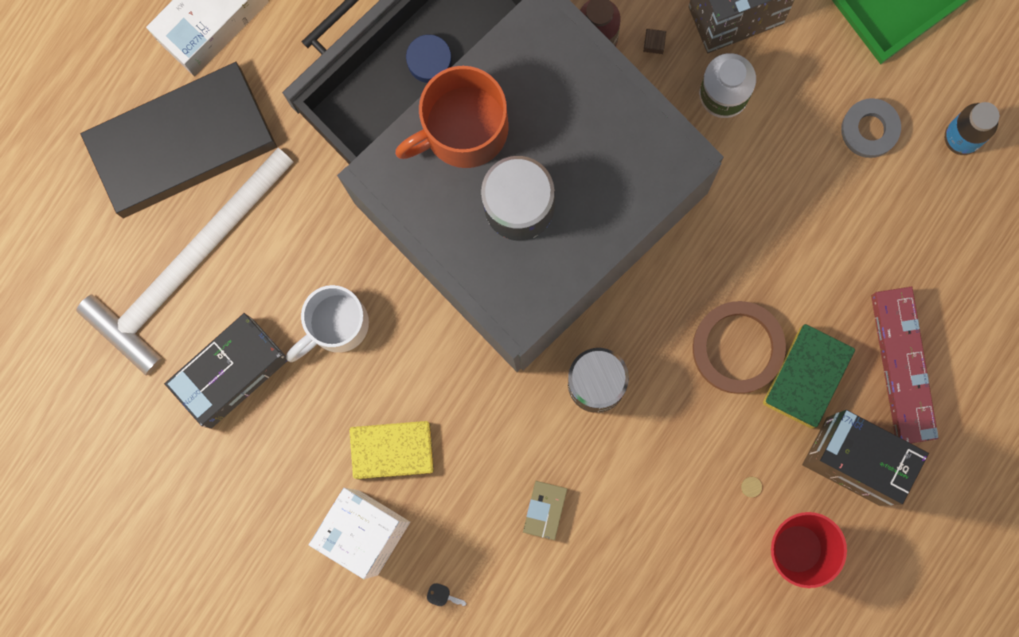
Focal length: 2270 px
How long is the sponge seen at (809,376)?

0.10 m.

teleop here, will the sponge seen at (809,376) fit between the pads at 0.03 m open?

Nope.

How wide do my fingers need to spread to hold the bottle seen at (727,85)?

0.06 m.

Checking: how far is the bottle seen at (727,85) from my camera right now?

2.50 m.

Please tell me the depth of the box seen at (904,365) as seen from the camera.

2.55 m.

